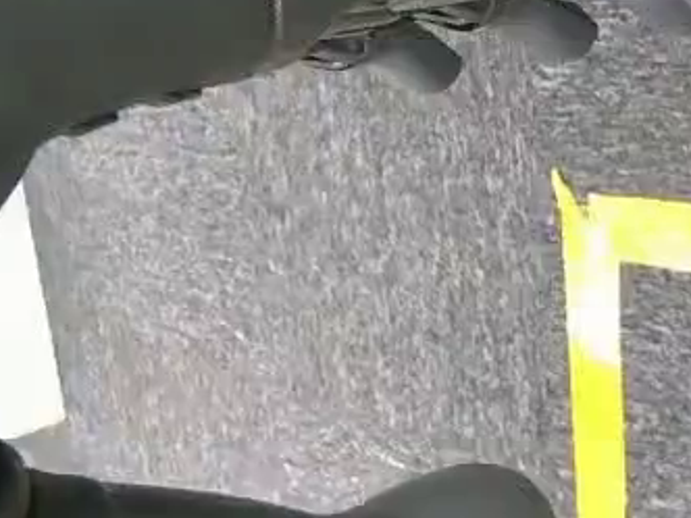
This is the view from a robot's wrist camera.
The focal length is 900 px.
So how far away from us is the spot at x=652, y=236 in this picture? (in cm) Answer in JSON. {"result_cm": 76.2}
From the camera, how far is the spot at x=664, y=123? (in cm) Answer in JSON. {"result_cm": 72.3}
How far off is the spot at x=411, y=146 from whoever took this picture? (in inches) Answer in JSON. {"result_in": 38.6}
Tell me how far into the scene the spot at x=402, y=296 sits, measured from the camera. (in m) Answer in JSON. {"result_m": 1.055}
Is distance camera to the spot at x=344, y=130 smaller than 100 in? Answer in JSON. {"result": true}
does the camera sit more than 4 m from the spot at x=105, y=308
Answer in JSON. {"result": false}
